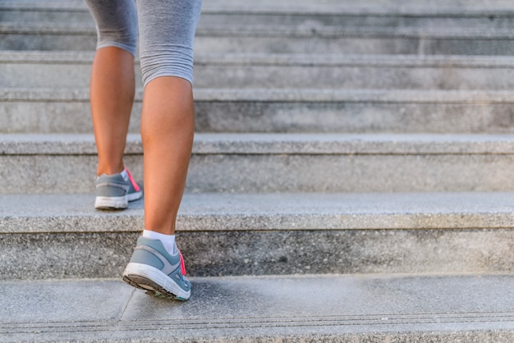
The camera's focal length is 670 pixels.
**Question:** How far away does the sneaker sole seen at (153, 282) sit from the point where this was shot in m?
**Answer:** 1.38 m

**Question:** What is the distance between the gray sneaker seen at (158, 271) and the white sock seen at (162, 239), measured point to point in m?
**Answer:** 0.07 m

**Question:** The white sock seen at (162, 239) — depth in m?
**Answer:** 1.41 m

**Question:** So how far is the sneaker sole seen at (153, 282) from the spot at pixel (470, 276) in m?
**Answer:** 0.77 m

